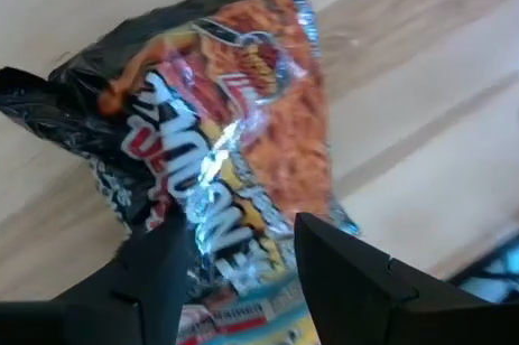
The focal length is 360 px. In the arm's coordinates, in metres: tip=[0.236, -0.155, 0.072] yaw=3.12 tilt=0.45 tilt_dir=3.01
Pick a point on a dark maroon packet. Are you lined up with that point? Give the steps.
Dark maroon packet: pixel (215, 130)
Where the gripper would land: (228, 217)
Error right in the picture ≈ -0.003 m
Error up in the picture ≈ 0.029 m
Picture right, in the arm's axes = (cos(yaw), sin(yaw)) = (cos(3.12), sin(3.12)) = (-1.000, 0.022)
Picture up, in the arm's axes = (-sin(yaw), cos(yaw)) = (-0.022, -1.000)
Move = error right * picture right + error up * picture up = -0.003 * (-1.000, 0.022) + 0.029 * (-0.022, -1.000) = (0.002, -0.029) m
Goal = tip + move = (0.236, -0.155) + (0.002, -0.029) = (0.238, -0.184) m
Length of the move = sqrt(0.002^2 + (-0.029)^2) = 0.029 m
Lined up (within 0.02 m)? 0.029 >= 0.02, so no
